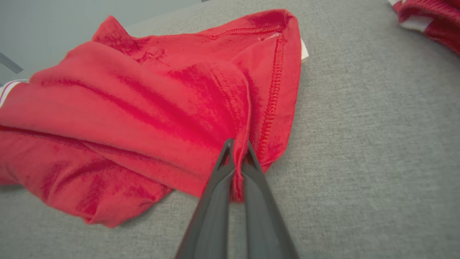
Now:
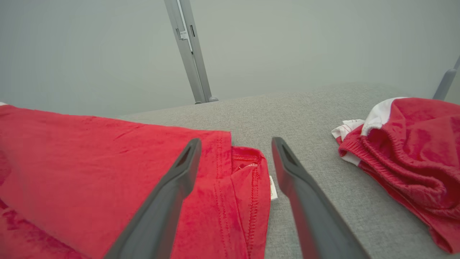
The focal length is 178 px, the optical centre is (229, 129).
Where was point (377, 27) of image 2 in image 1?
out of view
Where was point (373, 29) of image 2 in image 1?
out of view
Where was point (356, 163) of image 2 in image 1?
[423, 28]
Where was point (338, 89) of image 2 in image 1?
out of view
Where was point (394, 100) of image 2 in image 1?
out of view
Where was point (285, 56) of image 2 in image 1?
out of view
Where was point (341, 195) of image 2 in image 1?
[398, 65]
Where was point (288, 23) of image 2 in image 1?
out of view
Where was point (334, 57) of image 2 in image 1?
out of view
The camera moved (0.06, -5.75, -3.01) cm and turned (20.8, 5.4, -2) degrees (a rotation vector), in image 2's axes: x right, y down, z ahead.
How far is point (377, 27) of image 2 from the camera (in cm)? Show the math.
In image 1: out of view, so can't triangulate
Estimated depth ~ 56.2 cm
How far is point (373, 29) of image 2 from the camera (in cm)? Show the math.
In image 1: out of view, so can't triangulate
Estimated depth ~ 56.5 cm
